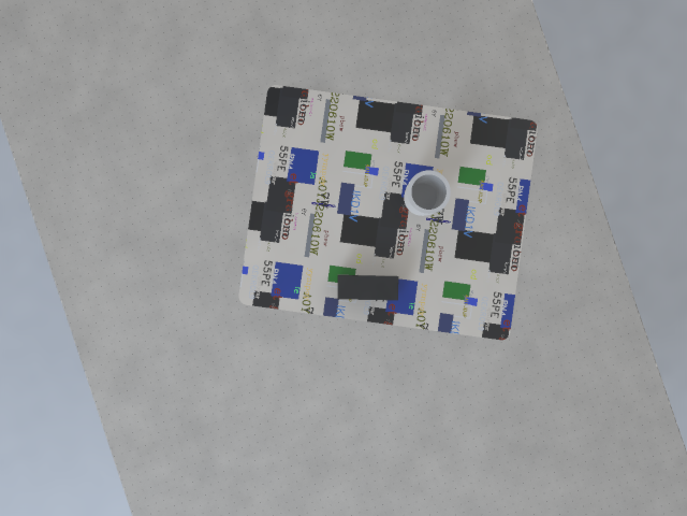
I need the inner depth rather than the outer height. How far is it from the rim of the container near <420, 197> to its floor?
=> ~0.059 metres.
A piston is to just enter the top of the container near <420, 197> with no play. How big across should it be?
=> ~0.043 metres.
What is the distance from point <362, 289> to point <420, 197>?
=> ~0.145 metres.
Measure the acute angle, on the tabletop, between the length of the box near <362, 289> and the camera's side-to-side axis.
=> ~1 deg.
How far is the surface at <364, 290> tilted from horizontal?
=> ~0 deg.
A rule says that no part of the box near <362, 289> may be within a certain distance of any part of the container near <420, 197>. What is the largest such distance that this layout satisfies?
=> ~0.082 metres.
